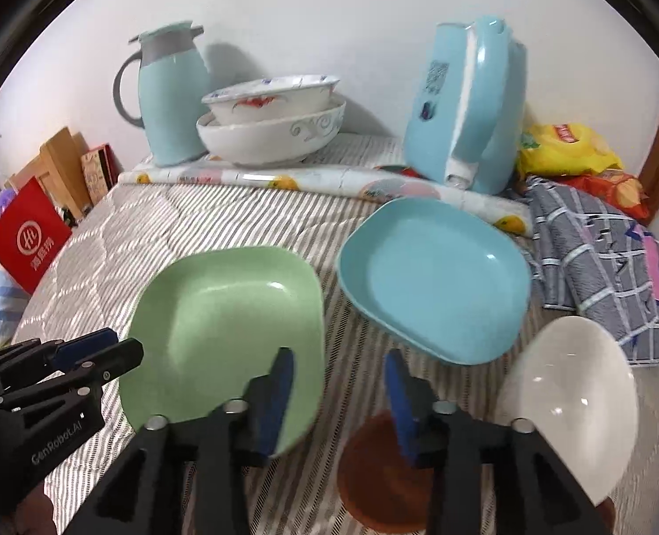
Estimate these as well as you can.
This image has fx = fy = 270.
> How far off is the blue plate at 436,277 from pixel 342,158?
a: 56.0 cm
b: 13.6 cm
c: 34.9 cm
d: 21.8 cm
d
> Please tell me the depth of the blue plate at 436,277 as seen from the camera.
a: 6.8 cm
b: 3.9 cm
c: 11.9 cm
d: 20.8 cm
d
> What's the distance from my viewpoint to pixel 342,158?
a: 133.2 cm
b: 34.5 cm
c: 261.6 cm
d: 67.8 cm
b
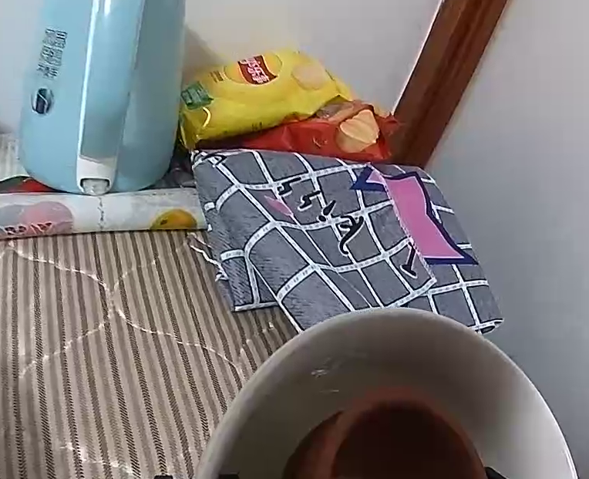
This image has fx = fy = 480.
> How far off is the large white bowl at 385,358 from the folded checked cloth at 346,234?
a: 27.5 cm
b: 50.7 cm
c: 93.5 cm
d: 14.9 cm
a
> Please tell me the depth of the large white bowl at 385,358 as seen from the camera.
a: 7.6 cm
b: 13.3 cm
b
> What's the distance from my viewpoint to the folded checked cloth at 346,234?
a: 128.9 cm
b: 22.7 cm
c: 72.2 cm
d: 40.5 cm
d
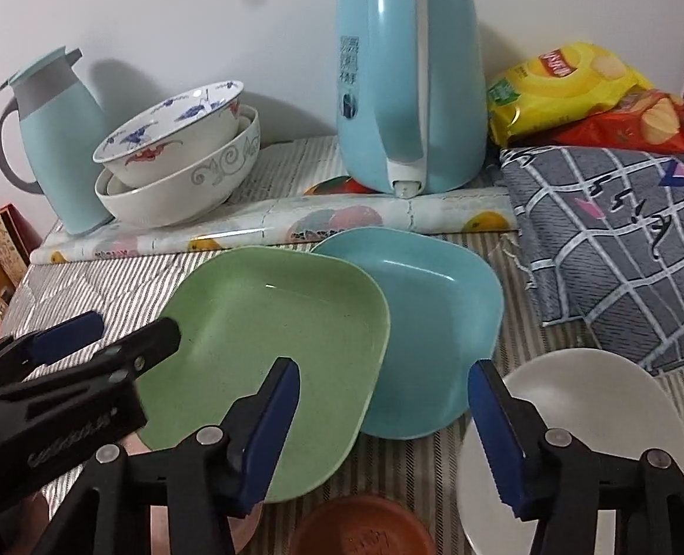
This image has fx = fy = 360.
> How far off is pixel 569,305 from the green plate at 271,344?
a: 33.4 cm
b: 19.5 cm
c: 98.0 cm
d: 57.2 cm
b
> Please tell me the depth of pixel 380,248 as seen from the camera.
a: 120.5 cm
b: 56.9 cm
c: 26.8 cm
d: 12.7 cm
c
> What's the distance from my viewpoint to the green plate at 271,344?
a: 21.1 cm
b: 13.0 cm
c: 8.0 cm
a
